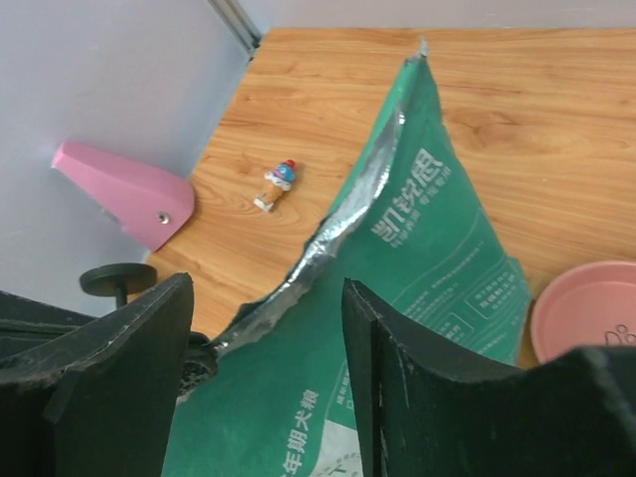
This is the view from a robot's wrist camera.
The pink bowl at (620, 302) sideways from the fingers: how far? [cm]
29.8 cm right.
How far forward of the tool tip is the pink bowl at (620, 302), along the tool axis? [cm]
10.9 cm.
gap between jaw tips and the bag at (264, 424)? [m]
0.068 m.
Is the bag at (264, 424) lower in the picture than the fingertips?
Yes.
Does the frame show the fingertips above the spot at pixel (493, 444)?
Yes.
